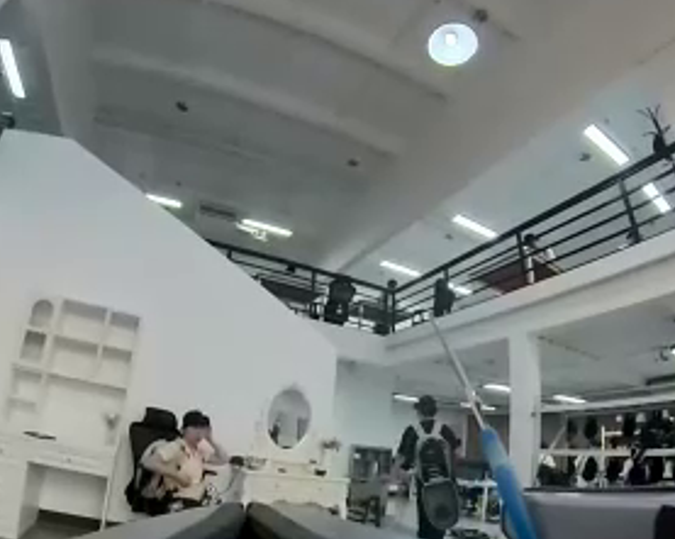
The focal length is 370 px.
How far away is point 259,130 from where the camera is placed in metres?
6.099

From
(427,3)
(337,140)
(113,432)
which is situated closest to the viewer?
(113,432)

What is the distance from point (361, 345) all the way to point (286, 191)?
354.6 cm

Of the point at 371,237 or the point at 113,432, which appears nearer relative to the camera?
the point at 113,432

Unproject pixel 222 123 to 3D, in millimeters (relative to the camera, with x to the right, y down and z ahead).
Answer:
(-1833, -2531, 5925)

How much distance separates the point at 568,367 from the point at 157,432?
5825mm

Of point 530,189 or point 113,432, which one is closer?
point 113,432

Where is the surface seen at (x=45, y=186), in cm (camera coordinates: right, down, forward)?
(-267.1, -88.6, 276.3)

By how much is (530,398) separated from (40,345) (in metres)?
4.498

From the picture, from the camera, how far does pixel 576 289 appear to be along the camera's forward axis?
3468 millimetres

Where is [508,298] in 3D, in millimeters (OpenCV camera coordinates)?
(1878, 286, 4068)

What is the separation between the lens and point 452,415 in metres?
8.113

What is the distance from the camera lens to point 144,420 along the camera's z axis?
239.0 cm

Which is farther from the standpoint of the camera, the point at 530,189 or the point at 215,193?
the point at 215,193

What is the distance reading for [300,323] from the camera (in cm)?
358.8

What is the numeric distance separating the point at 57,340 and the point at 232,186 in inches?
210.69

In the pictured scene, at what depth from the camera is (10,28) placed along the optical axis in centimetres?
329.7

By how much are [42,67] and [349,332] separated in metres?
5.518

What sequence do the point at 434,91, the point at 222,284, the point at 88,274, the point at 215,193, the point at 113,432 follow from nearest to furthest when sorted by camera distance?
1. the point at 113,432
2. the point at 88,274
3. the point at 222,284
4. the point at 434,91
5. the point at 215,193

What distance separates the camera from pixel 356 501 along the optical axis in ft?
9.726

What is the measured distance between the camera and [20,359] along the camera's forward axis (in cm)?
209.9

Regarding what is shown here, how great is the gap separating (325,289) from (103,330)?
3757 millimetres

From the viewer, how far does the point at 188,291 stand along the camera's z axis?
310.9cm
